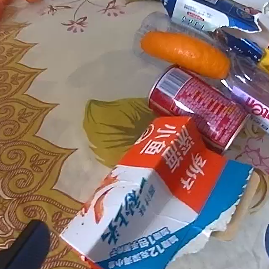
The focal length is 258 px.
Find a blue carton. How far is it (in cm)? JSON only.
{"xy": [206, 8], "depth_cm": 24.3}
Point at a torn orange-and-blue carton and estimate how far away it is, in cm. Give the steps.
Location: (156, 196)
Endpoints: (113, 169), (196, 238)
Size in pixels = √((196 − 113)² + (238 − 169)²) = 108 px
True size ≈ 7.4 cm
Distance from the camera = focal length × true size / size in pixels = 258 × 7.4 / 108 = 17.7 cm
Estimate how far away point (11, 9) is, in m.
0.337
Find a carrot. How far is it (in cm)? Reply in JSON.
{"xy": [185, 52], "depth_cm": 22.1}
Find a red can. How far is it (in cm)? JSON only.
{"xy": [201, 109], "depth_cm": 21.1}
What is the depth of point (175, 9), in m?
0.259
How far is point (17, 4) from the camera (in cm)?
34.3
